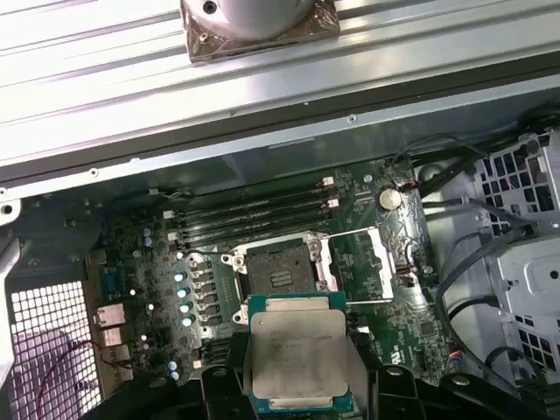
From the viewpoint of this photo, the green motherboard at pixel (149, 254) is 32.6 cm away.
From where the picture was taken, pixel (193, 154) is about 18.0 cm away.
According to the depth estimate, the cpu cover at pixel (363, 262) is 32.1 cm from the camera.
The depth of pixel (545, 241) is 23.9 cm.
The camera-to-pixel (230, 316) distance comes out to 31.9 cm.
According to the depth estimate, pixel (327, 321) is 15.5 cm from the camera.
